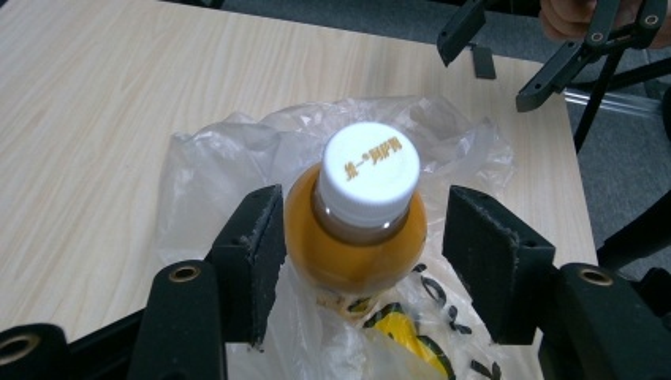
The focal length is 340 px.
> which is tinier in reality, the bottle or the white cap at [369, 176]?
The white cap
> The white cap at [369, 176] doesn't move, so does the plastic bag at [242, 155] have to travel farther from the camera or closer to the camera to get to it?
Closer
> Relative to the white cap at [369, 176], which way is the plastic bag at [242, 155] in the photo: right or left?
Left
